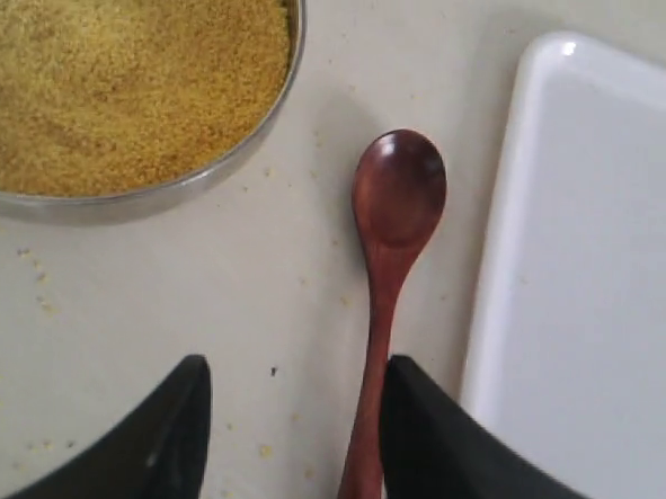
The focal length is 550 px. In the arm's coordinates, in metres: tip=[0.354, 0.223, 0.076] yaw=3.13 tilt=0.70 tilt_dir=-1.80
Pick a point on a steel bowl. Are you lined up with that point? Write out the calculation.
Steel bowl: at (139, 203)
Spot straight below the gripper: (252, 409)
Offset right in the picture ~ -0.042 m
Offset up in the picture ~ 0.054 m
Picture right, in the arm's axes = (cos(yaw), sin(yaw)) = (cos(3.13), sin(3.13)) = (-1.000, 0.012)
Picture up, in the arm's axes = (-sin(yaw), cos(yaw)) = (-0.012, -1.000)
Move = offset right * picture right + offset up * picture up = -0.042 * (-1.000, 0.012) + 0.054 * (-0.012, -1.000) = (0.041, -0.055) m
Target = tip + move = (0.354, 0.223) + (0.041, -0.055) = (0.395, 0.168) m
Distance to move = sqrt(0.041**2 + (-0.055)**2) = 0.069 m
Lined up (within 0.02 m)? 0.069 >= 0.02, so no
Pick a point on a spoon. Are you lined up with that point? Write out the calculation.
Spoon: at (399, 186)
Spot straight below the gripper: (252, 409)
Offset right in the picture ~ 0.057 m
Offset up in the picture ~ 0.091 m
Picture right, in the arm's axes = (cos(yaw), sin(yaw)) = (cos(3.13), sin(3.13)) = (-1.000, 0.012)
Picture up, in the arm's axes = (-sin(yaw), cos(yaw)) = (-0.012, -1.000)
Move = offset right * picture right + offset up * picture up = 0.057 * (-1.000, 0.012) + 0.091 * (-0.012, -1.000) = (-0.058, -0.090) m
Target = tip + move = (0.354, 0.223) + (-0.058, -0.090) = (0.296, 0.133) m
Distance to move = sqrt((-0.058)**2 + (-0.090)**2) = 0.107 m
Lined up (within 0.02 m)? 0.107 >= 0.02, so no
